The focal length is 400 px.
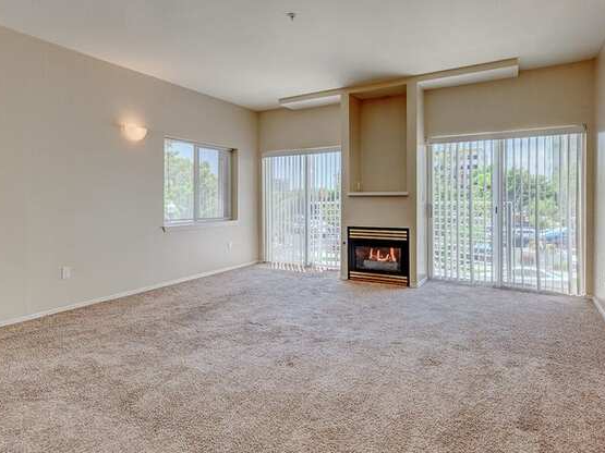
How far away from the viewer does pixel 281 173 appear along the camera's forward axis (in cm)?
686

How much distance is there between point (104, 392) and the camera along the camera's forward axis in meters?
2.30

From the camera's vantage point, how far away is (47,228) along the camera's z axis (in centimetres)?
391

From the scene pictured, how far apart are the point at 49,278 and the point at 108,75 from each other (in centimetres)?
231

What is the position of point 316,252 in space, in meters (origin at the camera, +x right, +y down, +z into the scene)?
(0.23, 0.42, 6.60)

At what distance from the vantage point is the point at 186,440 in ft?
6.05

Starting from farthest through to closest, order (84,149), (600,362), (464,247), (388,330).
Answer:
(464,247) > (84,149) > (388,330) > (600,362)

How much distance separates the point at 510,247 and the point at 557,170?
1.04 meters

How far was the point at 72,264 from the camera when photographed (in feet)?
13.6

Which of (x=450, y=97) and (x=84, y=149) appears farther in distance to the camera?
(x=450, y=97)

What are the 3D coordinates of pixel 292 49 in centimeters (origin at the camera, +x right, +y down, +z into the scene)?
(-10, -184, 419)

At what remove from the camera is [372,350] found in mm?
2985

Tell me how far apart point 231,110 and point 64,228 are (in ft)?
10.7

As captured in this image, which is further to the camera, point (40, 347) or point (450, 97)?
point (450, 97)

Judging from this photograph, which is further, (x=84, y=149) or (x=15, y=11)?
(x=84, y=149)

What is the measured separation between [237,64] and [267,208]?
2.86 m

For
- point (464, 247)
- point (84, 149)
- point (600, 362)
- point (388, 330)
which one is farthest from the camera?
point (464, 247)

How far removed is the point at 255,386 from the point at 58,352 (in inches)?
63.7

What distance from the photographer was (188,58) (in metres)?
4.40

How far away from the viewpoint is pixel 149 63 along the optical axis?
4.54 metres

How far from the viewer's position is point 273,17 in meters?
3.47

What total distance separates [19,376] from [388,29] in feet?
13.1

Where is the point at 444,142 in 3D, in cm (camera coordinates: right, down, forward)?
(189, -113, 544)
